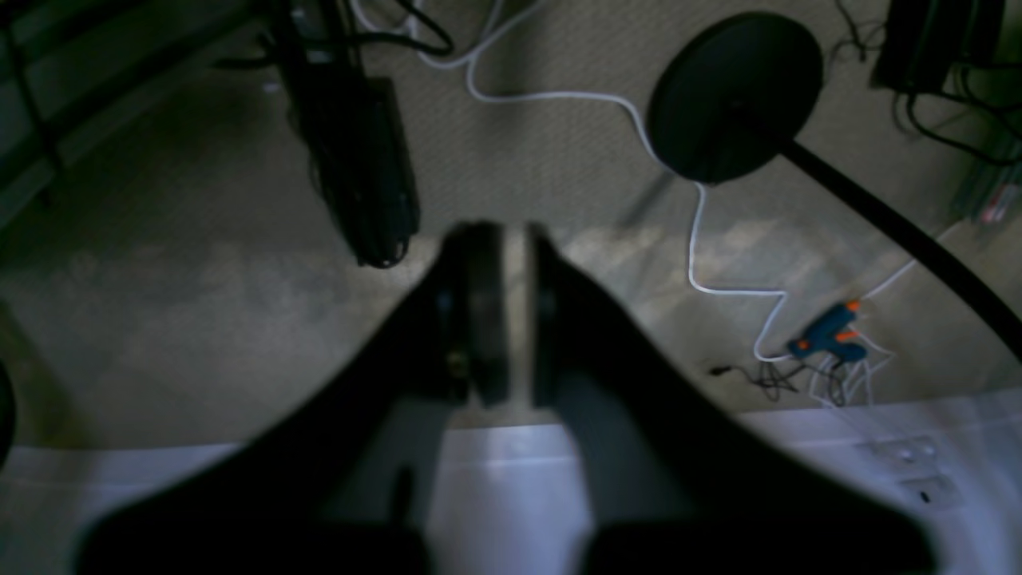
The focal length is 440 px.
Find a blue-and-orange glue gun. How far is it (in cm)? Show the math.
Position in the image: (828, 332)
Endpoints: (789, 342), (852, 331)
Apparent span = √((852 - 789)² + (342 - 331)²) = 64 px
Physical span ≈ 14.5 cm
Distance from the camera = focal length × physical span / apparent span = 440 × 14.5 / 64 = 99.7 cm
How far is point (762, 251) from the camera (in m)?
0.795
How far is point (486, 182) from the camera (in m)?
0.646
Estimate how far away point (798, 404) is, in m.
1.162
